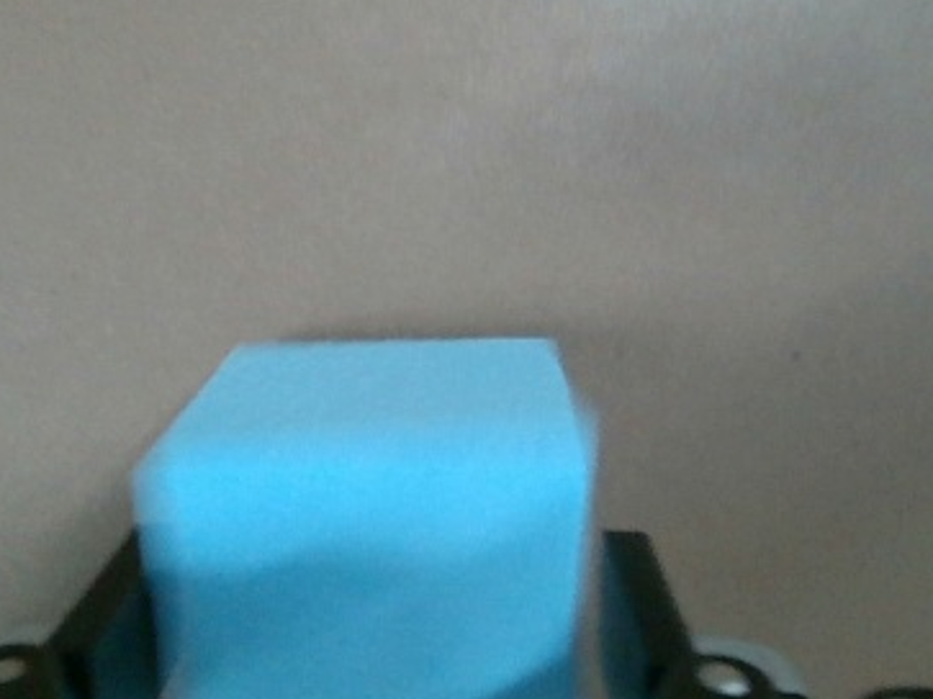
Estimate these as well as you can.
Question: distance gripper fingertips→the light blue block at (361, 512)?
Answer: 3.4 centimeters

